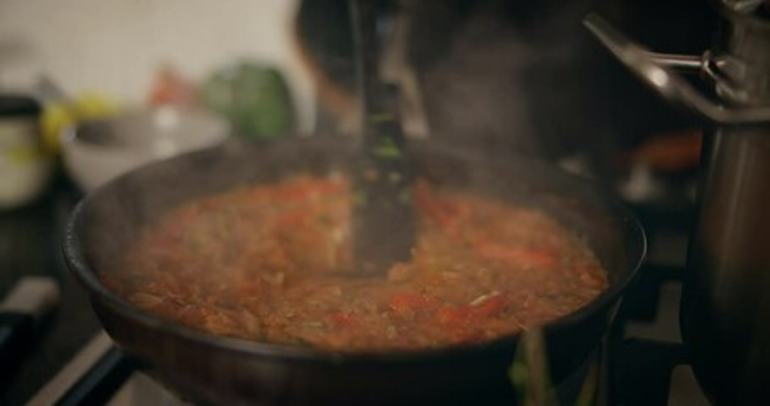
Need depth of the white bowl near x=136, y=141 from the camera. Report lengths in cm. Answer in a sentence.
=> The z-distance from the camera to the white bowl near x=136, y=141 is 97.4 centimetres.
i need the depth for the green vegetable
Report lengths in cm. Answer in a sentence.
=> The green vegetable lies at roughly 100.8 centimetres from the camera.
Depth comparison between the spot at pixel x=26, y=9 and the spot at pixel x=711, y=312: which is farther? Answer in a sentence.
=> Of the spot at pixel x=26, y=9 and the spot at pixel x=711, y=312, the camera is farther from the spot at pixel x=26, y=9.
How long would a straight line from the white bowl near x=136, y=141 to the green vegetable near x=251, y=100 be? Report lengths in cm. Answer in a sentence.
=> The estimated distance from the green vegetable near x=251, y=100 to the white bowl near x=136, y=141 is 10.3 centimetres.
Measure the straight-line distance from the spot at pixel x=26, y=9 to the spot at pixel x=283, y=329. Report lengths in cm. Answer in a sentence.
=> The spot at pixel x=283, y=329 lies at a distance from the spot at pixel x=26, y=9 of about 56.4 centimetres.
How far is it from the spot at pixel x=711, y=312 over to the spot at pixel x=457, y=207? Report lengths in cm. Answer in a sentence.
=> As the crow flies, the spot at pixel x=711, y=312 to the spot at pixel x=457, y=207 is 22.6 centimetres.
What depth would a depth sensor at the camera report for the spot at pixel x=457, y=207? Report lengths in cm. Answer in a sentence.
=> From the viewpoint of this photo, the spot at pixel x=457, y=207 is 80.0 centimetres away.
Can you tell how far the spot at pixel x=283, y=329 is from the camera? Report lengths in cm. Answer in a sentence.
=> The estimated depth of the spot at pixel x=283, y=329 from the camera is 64.2 centimetres.
